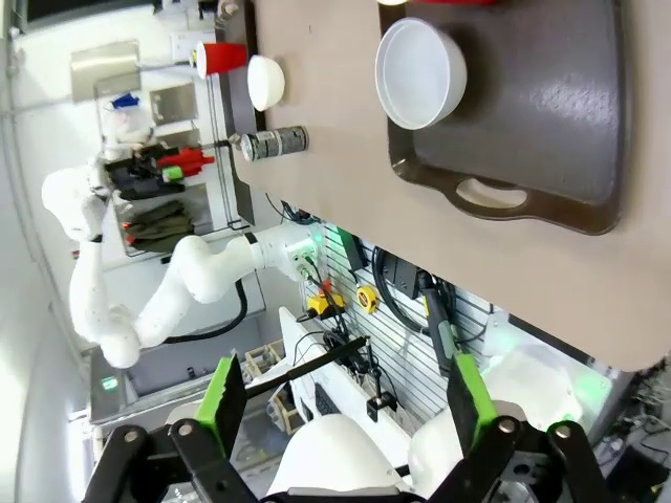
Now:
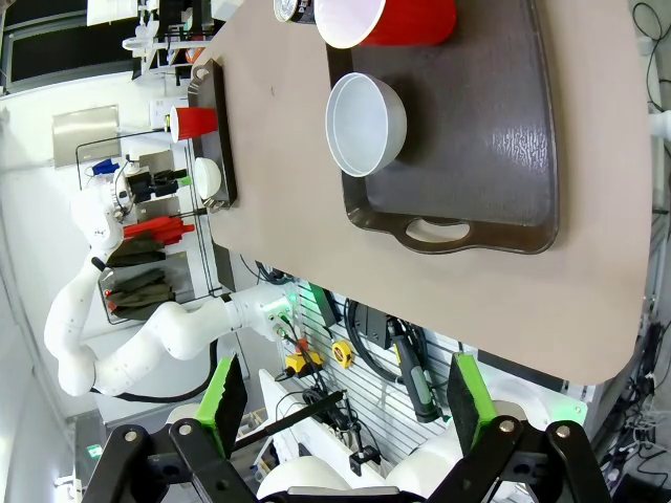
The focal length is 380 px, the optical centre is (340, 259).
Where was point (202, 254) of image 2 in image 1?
[222, 185]
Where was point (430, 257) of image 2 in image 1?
[480, 221]
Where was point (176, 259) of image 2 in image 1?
[196, 191]
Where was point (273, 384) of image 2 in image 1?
[293, 323]
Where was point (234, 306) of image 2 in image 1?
[259, 248]
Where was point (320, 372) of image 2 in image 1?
[342, 315]
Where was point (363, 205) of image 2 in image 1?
[409, 157]
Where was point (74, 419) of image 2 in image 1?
[90, 352]
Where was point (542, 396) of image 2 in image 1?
[568, 366]
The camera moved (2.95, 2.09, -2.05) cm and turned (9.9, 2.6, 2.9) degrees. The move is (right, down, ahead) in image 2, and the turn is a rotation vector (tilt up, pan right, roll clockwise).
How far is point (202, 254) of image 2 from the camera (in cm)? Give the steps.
Match in image 1: (222, 185)
Lens distortion: small
With the camera's turn undone = (222, 185) rotated by (-9.9, -2.6, -2.9) degrees = (203, 257)
Disparity in y = 257 - 254 = 3 px, too small to triangulate
Depth: about 423.7 cm
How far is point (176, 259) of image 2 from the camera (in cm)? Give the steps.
Match in image 1: (196, 191)
Lens distortion: too large to triangulate
Depth: about 406.9 cm
